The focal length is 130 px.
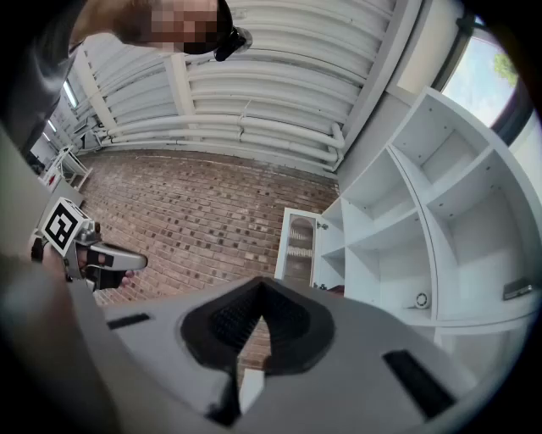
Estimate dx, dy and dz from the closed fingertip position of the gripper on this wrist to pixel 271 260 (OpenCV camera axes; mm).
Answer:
(46, 277, 816)

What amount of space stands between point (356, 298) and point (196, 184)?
148.8cm

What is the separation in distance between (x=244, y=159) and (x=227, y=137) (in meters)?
0.307

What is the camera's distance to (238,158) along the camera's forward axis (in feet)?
4.461

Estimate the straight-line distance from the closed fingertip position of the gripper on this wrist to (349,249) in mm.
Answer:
646

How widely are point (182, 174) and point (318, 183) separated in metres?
1.468

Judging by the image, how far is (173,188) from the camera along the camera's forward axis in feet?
3.593

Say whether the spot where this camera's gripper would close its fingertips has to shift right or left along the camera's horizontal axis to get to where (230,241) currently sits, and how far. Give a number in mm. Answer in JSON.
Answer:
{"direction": "left", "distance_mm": 265}

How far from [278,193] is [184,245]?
0.927m

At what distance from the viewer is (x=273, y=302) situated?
87 millimetres

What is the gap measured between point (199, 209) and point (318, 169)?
1356 millimetres

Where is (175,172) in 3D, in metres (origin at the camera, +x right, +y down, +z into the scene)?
(-0.989, -0.483, 1.186)

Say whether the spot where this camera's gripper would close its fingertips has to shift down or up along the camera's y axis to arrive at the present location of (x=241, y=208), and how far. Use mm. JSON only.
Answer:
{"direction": "up", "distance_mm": 119}

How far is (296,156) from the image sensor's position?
4.088ft

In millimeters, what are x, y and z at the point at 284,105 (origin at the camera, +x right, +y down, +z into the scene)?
(194, -1149, 1068)

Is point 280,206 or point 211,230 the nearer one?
point 211,230

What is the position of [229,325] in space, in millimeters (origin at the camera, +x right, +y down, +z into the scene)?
(-23, 69, 64)

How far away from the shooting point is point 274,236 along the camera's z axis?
1008 millimetres

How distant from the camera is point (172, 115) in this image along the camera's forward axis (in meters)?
1.157

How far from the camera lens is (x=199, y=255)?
87.4cm

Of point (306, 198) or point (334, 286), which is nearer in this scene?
point (334, 286)

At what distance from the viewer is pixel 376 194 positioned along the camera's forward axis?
620 millimetres

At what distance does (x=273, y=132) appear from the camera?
1132 millimetres

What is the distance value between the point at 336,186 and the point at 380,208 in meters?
0.784

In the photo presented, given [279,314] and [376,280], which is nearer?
[279,314]

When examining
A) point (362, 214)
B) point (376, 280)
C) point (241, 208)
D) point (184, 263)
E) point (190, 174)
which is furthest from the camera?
point (190, 174)

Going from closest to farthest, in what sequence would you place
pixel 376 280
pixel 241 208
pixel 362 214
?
pixel 376 280 < pixel 362 214 < pixel 241 208
